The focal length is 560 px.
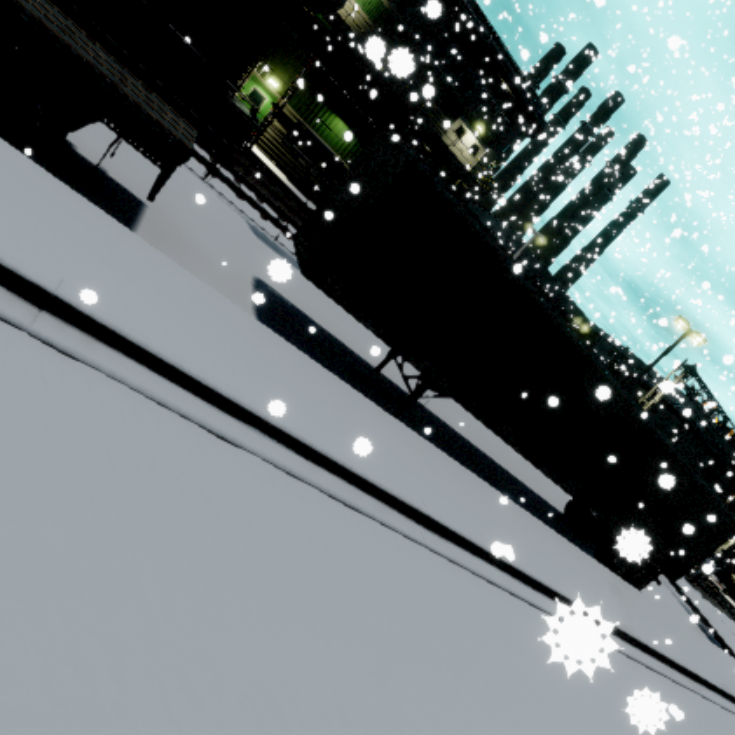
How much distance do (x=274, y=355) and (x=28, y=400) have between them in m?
3.98

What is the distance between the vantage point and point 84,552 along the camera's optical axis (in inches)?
145

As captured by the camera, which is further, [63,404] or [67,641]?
[63,404]

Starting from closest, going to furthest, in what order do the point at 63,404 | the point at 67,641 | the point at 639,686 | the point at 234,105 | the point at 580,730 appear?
the point at 67,641
the point at 63,404
the point at 580,730
the point at 639,686
the point at 234,105

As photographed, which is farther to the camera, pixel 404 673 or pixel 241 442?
pixel 241 442

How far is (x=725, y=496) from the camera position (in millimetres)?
61920

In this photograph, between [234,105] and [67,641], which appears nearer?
[67,641]

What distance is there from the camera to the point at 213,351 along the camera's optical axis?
6.87m

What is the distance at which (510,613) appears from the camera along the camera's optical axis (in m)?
7.68

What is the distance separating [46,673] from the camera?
2.94 m

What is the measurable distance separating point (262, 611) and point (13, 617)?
1719 mm

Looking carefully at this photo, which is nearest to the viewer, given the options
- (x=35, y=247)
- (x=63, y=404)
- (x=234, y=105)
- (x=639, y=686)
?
(x=63, y=404)

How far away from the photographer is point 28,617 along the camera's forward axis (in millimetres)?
3132

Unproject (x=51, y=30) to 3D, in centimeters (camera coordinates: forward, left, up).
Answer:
(816, 388, 415)

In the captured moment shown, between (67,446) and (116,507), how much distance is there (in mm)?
600

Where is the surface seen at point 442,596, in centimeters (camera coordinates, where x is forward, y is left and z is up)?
(662, -95, -287)

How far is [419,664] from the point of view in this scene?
5173 millimetres

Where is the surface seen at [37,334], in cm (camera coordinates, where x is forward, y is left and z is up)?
(520, 274, 23)

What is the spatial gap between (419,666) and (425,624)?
696mm

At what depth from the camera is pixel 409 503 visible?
24.5 ft

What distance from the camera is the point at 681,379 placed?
3255 centimetres

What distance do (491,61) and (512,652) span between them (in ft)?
127

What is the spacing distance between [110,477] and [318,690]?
224 centimetres
